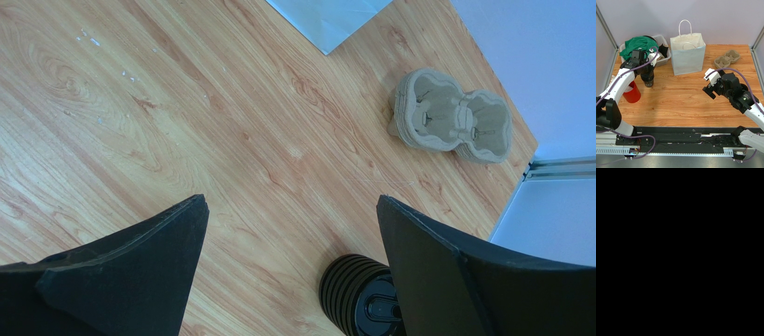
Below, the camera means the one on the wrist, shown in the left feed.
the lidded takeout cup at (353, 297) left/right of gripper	Right.
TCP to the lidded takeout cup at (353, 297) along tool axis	10 mm.
